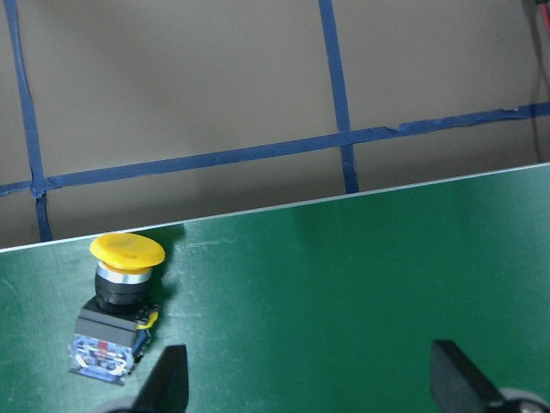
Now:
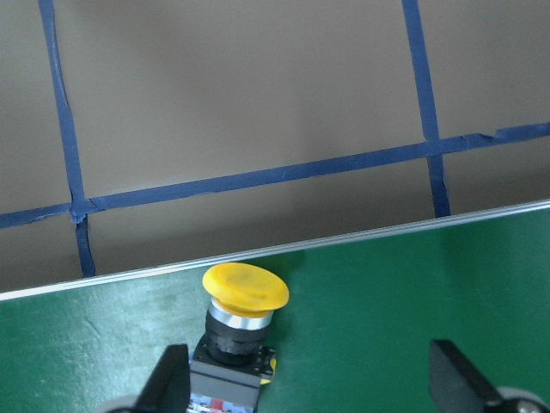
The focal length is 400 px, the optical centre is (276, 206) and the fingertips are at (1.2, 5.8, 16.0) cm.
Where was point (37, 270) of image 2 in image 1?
[1, 239]
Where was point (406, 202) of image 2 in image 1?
[322, 185]
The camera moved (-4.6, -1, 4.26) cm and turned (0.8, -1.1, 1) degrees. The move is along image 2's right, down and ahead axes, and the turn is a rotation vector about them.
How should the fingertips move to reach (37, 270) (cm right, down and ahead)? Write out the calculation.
Same point in image 1: (1, 239)
Lens distortion: small
With the camera's turn undone = (1, 239) rotated by (-0.8, 1.1, -1) degrees = (12, 249)
Parallax in x = 12 − 37 = -25 px
Pixels from centre = 12 − 276 = -264 px
Depth = (focal length × move right − pixels from centre × move ahead) / parallax = (400 × (-4.6) − (-264) × 4.26) / (-25) = (-1840 − (-1124.64)) / (-25) = -715.36 / (-25) = 28.6 cm
Right of the camera = (x − centre x) × depth / focal length = (37 − 276) × 28.6 / 400 = -17.1 cm
Down from the camera = (y − centre y) × depth / focal length = (270 − 206) × 28.6 / 400 = 4.6 cm
Offset = (right, down, depth) − fingertips = (-17.1, 4.6, 28.6) − (1.2, 5.8, 16.0) = (-18.3, -1.2, 12.6) cm
Between the fingers? no
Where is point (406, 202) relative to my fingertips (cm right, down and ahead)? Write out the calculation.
Same point in image 1: (322, 185)
Lens distortion: small
With the camera's turn undone = (322, 185) rotated by (-0.8, 1.1, -1) degrees = (329, 190)
Parallax in x = 329 − 406 = -77 px
Pixels from centre = 329 − 276 = 53 px
Depth = (focal length × move right − pixels from centre × move ahead) / parallax = (400 × (-4.6) − 53 × 4.26) / (-77) = (-1840 − 225.78) / (-77) = -2065.78 / (-77) = 26.8 cm
Right of the camera = (x − centre x) × depth / focal length = (406 − 276) × 26.8 / 400 = 8.7 cm
Down from the camera = (y − centre y) × depth / focal length = (202 − 206) × 26.8 / 400 = -0.3 cm
Offset = (right, down, depth) − fingertips = (8.7, -0.3, 26.8) − (1.2, 5.8, 16.0) = (7.5, -6.1, 10.8) cm
Between the fingers? no
